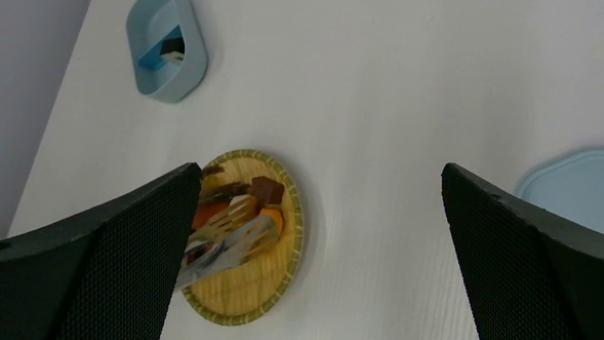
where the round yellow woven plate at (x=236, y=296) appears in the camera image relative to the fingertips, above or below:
below
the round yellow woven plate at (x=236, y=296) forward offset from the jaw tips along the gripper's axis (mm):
40
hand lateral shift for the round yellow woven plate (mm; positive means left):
90
